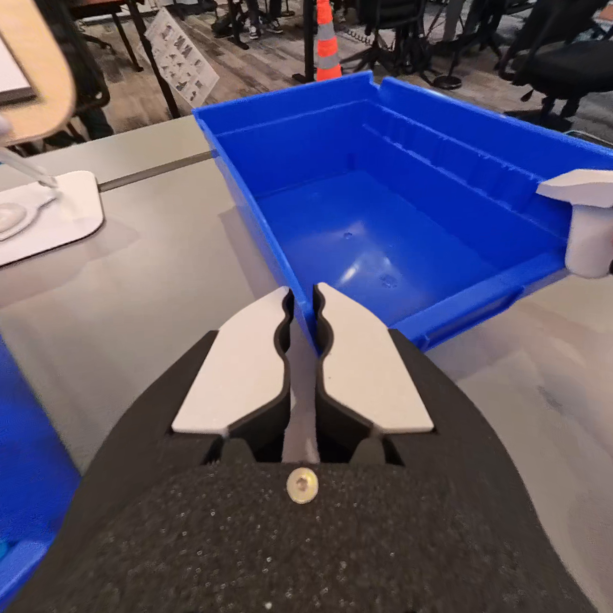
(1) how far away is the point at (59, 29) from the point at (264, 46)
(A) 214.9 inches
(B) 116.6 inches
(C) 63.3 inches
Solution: B
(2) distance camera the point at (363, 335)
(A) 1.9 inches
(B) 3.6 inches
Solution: B
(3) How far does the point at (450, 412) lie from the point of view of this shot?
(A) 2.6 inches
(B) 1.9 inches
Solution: A
